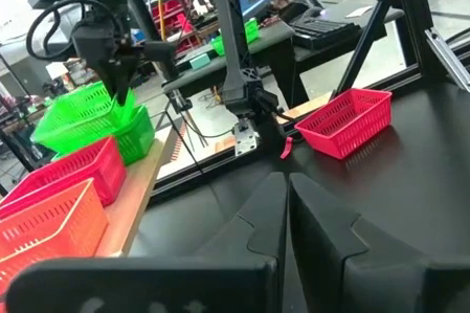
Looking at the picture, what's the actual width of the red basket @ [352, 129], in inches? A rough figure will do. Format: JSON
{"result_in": 6}
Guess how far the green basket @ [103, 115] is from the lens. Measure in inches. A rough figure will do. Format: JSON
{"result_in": 20}
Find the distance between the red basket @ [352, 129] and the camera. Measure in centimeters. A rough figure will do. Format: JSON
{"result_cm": 57}
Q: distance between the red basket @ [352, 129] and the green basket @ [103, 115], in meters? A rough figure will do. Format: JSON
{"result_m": 0.40}
